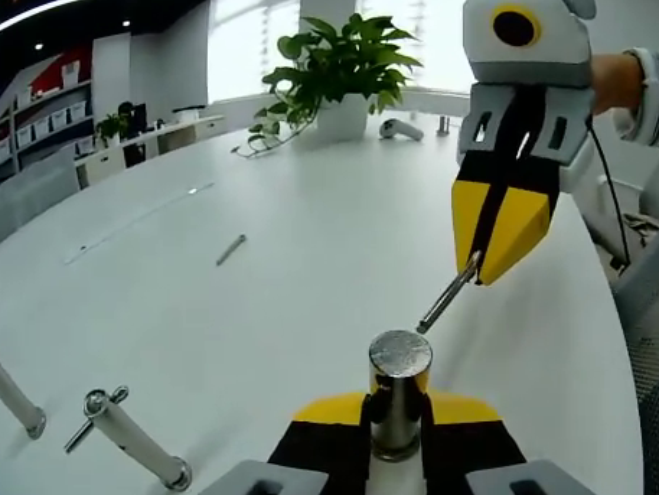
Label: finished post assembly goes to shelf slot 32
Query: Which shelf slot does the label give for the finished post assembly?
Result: The label gives shelf slot 32.
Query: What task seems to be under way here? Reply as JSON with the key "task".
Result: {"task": "fitting a thin metal rod into a metal post using two grippers"}
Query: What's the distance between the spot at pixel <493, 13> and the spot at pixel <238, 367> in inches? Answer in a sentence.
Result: That's roughly 9.6 in.
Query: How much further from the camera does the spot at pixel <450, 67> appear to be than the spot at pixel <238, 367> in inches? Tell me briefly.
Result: Something like 68.0 in.
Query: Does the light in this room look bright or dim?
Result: It looks bright, with daylight coming through the windows.
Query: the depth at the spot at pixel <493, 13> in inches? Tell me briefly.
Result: Maybe 4.3 in.
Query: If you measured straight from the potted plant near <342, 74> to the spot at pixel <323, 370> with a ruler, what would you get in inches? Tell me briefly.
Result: Roughly 26.8 in in a straight line.
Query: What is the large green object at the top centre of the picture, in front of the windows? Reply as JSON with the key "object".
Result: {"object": "potted plant"}
